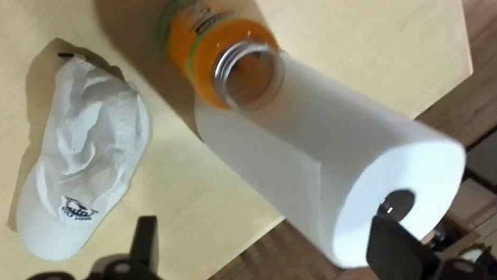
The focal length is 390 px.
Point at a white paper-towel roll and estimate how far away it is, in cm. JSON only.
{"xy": [325, 151], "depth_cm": 32.5}
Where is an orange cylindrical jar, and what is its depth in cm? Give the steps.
Position in the image: (222, 47)
Endpoints: (185, 76), (256, 21)
Apparent size = sqrt((256 - 185)**2 + (76 - 21)**2) = 90 px
Physical size ~ 8.1 cm
Distance from the camera = focal length * physical size / apparent size = 390 * 8.1 / 90 = 35.1 cm
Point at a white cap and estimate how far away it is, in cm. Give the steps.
Position in the image: (96, 136)
Endpoints: (41, 151), (130, 178)
Apparent size = sqrt((130 - 41)**2 + (178 - 151)**2) = 93 px
Physical size ~ 11.6 cm
Distance from the camera = focal length * physical size / apparent size = 390 * 11.6 / 93 = 48.6 cm
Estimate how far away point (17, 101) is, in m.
0.47
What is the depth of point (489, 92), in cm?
220.6
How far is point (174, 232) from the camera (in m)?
0.67
